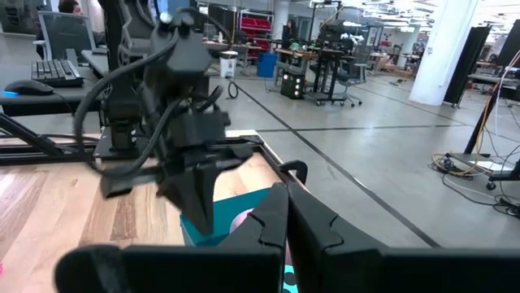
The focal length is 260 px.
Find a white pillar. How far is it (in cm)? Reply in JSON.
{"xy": [452, 25], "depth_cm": 455.8}
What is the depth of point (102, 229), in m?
0.436
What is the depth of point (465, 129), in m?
4.319
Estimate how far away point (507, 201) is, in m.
2.295
